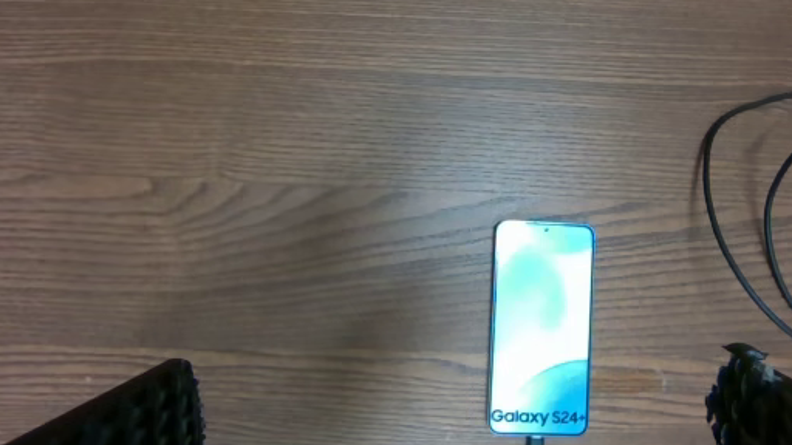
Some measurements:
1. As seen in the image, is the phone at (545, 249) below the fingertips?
No.
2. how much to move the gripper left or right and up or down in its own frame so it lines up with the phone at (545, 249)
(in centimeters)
Go 7.7 cm right and 11.9 cm down.
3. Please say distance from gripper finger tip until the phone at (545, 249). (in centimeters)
29.0 cm away.
